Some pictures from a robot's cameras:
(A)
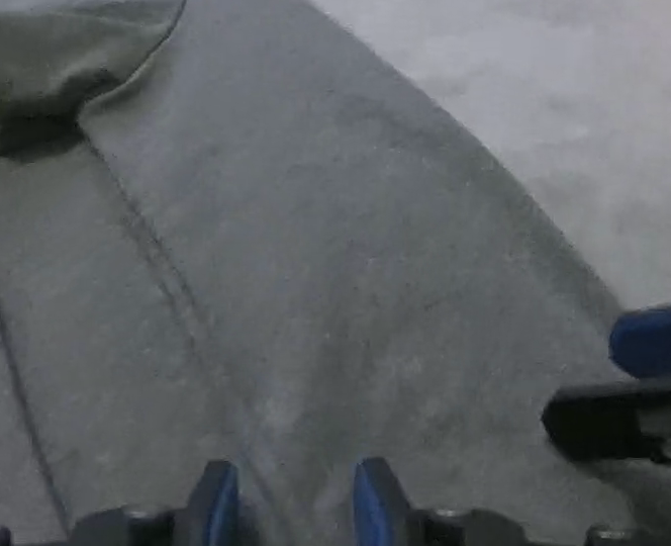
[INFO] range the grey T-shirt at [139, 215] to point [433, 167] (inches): 3.8
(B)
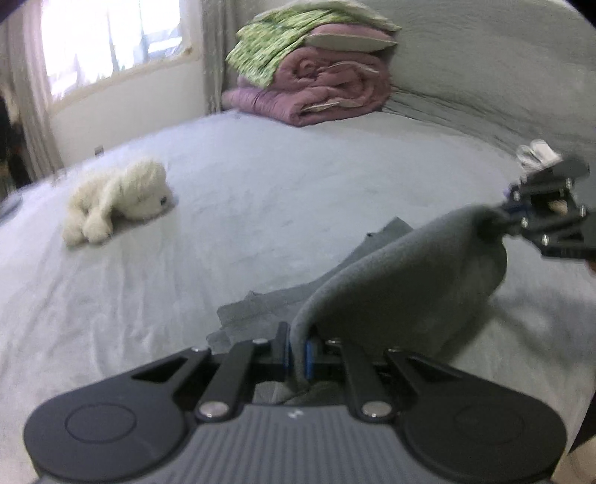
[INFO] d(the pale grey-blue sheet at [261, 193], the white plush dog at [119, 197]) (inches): 10.9
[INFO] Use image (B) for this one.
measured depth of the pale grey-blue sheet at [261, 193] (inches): 20.4
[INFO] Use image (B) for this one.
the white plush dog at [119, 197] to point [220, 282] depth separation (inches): 3.8
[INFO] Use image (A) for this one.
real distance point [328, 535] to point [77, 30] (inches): 8.5
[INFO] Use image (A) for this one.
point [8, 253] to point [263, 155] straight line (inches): 3.4
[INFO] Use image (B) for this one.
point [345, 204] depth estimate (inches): 18.2
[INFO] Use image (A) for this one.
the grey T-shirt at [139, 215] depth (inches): 9.0
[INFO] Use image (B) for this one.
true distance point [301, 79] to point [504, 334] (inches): 38.7
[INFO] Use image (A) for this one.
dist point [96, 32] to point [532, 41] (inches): 7.5
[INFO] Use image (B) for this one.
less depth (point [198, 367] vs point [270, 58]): point [198, 367]
